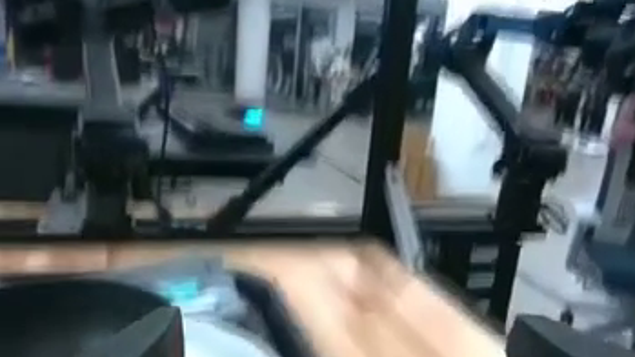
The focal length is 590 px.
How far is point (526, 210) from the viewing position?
952mm

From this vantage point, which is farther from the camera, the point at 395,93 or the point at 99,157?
the point at 395,93

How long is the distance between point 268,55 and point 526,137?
2.84 m

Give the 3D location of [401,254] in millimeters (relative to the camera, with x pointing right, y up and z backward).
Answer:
(113, -104, -801)

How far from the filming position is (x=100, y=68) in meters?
0.67

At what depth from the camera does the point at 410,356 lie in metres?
0.53

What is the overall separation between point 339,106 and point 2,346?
0.59 meters

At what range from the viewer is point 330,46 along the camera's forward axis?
11.952 feet

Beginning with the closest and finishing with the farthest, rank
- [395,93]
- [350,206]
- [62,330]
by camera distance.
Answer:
1. [62,330]
2. [395,93]
3. [350,206]

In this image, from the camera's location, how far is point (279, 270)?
2.235 ft

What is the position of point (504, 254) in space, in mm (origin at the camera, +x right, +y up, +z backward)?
(306, -125, -971)

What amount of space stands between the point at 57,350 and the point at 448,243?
65.3 centimetres

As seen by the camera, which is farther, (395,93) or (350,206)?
(350,206)

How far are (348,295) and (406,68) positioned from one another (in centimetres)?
33.5

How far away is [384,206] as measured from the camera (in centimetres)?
85.4

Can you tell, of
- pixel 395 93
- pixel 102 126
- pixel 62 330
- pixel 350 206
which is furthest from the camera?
pixel 350 206

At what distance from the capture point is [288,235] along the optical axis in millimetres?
792

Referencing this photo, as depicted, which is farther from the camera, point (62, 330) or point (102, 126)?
point (102, 126)

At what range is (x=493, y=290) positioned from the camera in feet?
3.24

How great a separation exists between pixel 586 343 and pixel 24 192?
0.91m

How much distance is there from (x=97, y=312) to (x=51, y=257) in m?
0.31

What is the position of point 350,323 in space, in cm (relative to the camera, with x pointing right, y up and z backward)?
(3.2, -14.3, -57.4)

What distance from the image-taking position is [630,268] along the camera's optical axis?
5.991ft
